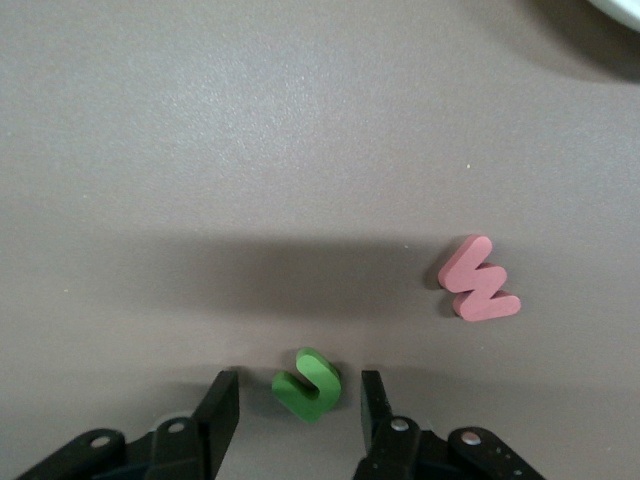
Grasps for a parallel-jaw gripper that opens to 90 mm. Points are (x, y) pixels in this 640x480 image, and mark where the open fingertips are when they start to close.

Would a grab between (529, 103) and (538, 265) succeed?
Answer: No

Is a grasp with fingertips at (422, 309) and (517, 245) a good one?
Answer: Yes

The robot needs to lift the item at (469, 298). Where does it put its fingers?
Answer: [[423, 310], [521, 254]]

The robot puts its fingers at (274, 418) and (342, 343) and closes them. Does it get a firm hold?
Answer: Yes

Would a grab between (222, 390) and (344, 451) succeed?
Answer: No

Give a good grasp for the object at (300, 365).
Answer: [[269, 419], [349, 343]]

